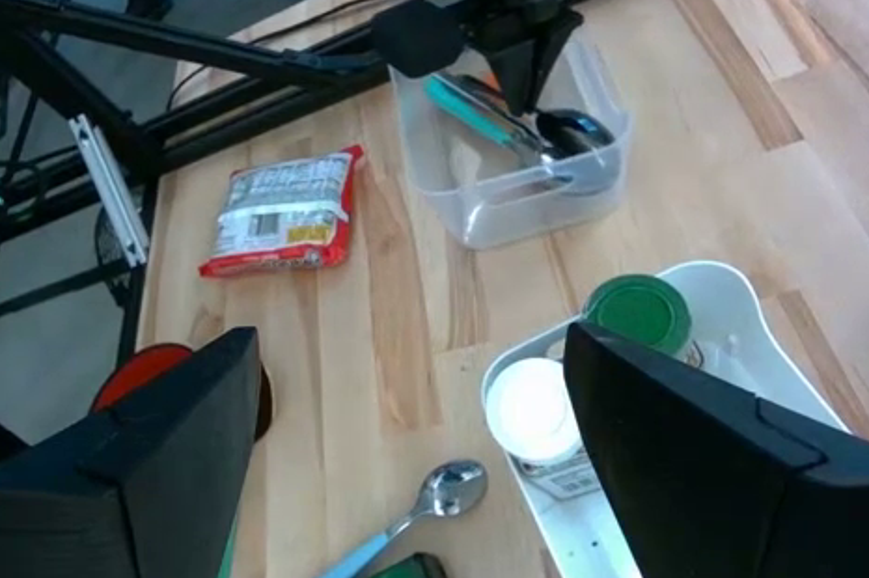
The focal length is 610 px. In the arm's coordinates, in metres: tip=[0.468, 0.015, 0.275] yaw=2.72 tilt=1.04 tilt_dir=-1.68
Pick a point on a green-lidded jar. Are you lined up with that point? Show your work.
Green-lidded jar: at (638, 306)
Where the gripper would land, going straight down: (635, 558)
Offset right in the picture ≈ 0.035 m
Offset up in the picture ≈ 0.083 m
Picture right, in the arm's axes = (cos(yaw), sin(yaw)) = (cos(2.72), sin(2.72)) = (-0.912, 0.409)
Picture up, in the arm's axes = (-sin(yaw), cos(yaw)) = (-0.409, -0.912)
Move = offset right × picture right + offset up × picture up = 0.035 × (-0.912, 0.409) + 0.083 × (-0.409, -0.912) = (-0.066, -0.061) m
Goal = tip + move = (0.468, 0.015) + (-0.066, -0.061) = (0.402, -0.046) m
Distance to move = √((-0.066)² + (-0.061)²) = 0.090 m
Lined up (within 0.02 m)? 0.090 ≥ 0.02, so no
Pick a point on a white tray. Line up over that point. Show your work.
White tray: at (580, 528)
Where the gripper would land, going straight down: (635, 558)
Offset right in the picture ≈ -0.024 m
Offset up in the picture ≈ 0.015 m
Picture right, in the arm's axes = (cos(yaw), sin(yaw)) = (cos(2.72), sin(2.72)) = (-0.912, 0.409)
Picture up, in the arm's axes = (-sin(yaw), cos(yaw)) = (-0.409, -0.912)
Move = offset right × picture right + offset up × picture up = -0.024 × (-0.912, 0.409) + 0.015 × (-0.409, -0.912) = (0.016, -0.023) m
Goal = tip + move = (0.468, 0.015) + (0.016, -0.023) = (0.484, -0.008) m
Distance to move = √(0.016² + (-0.023)²) = 0.028 m
Lined up before moving (within 0.02 m)? 0.028 ≥ 0.02, so no
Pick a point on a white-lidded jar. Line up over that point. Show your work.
White-lidded jar: at (530, 411)
Where the gripper would land, going straight down: (635, 558)
Offset right in the picture ≈ -0.018 m
Offset up in the picture ≈ 0.045 m
Picture right, in the arm's axes = (cos(yaw), sin(yaw)) = (cos(2.72), sin(2.72)) = (-0.912, 0.409)
Picture up, in the arm's axes = (-sin(yaw), cos(yaw)) = (-0.409, -0.912)
Move = offset right × picture right + offset up × picture up = -0.018 × (-0.912, 0.409) + 0.045 × (-0.409, -0.912) = (-0.002, -0.048) m
Goal = tip + move = (0.468, 0.015) + (-0.002, -0.048) = (0.466, -0.033) m
Distance to move = √((-0.002)² + (-0.048)²) = 0.048 m
Lined up before moving (within 0.02 m)? 0.048 ≥ 0.02, so no
